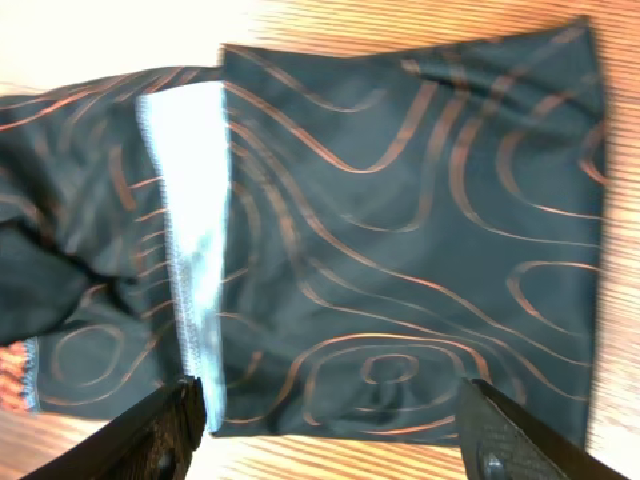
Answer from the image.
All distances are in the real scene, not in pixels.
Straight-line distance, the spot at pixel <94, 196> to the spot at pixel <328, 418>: 167 millimeters.
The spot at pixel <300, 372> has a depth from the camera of 218 millimeters.
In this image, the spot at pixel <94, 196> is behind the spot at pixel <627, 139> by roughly 57 millimeters.
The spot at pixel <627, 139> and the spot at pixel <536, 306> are 77 millimeters apart.
